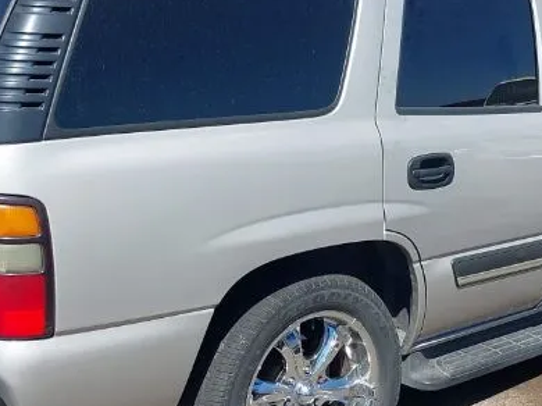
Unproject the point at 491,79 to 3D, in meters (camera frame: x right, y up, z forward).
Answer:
(0.84, 0.47, 3.50)

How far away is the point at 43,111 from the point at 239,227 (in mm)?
662

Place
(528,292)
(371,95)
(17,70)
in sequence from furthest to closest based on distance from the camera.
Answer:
(528,292), (371,95), (17,70)

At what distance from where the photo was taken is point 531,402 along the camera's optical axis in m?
3.96

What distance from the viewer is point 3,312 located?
2432 mm

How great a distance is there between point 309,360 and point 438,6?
1355 mm

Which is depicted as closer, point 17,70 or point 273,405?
point 17,70

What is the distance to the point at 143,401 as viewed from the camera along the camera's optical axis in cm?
268

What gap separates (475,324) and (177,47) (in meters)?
1.75

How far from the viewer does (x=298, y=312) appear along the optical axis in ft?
9.61

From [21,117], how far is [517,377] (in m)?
2.74

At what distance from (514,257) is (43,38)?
80.1 inches

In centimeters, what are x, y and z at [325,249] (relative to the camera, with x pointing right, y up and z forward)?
(18, -16, 308)

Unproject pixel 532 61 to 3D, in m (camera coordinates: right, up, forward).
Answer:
(1.04, 0.56, 3.64)

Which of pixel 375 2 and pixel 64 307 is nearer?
pixel 64 307

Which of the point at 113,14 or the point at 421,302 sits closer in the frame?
the point at 113,14

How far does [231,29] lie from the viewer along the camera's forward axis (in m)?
2.80

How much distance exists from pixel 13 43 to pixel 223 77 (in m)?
0.62

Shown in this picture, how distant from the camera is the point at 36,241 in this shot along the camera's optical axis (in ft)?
7.88

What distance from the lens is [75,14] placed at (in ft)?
8.19

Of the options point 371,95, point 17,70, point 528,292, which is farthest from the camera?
point 528,292

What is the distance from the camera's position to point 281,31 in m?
2.91

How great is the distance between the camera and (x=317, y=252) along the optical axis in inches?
120
